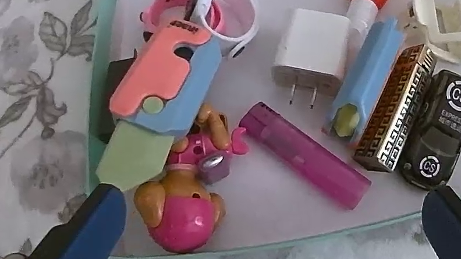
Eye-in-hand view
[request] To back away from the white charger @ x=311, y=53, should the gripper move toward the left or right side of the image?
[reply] left
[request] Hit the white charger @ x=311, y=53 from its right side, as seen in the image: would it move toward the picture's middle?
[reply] yes
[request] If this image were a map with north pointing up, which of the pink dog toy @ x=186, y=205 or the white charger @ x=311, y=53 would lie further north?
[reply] the white charger
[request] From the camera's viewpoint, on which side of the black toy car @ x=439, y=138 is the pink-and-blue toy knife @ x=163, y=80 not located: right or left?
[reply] right
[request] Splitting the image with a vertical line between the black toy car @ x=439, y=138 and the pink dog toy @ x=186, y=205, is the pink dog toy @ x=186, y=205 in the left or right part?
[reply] left
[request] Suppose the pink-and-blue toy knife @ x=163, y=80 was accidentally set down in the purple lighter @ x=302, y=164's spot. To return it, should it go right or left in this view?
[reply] left
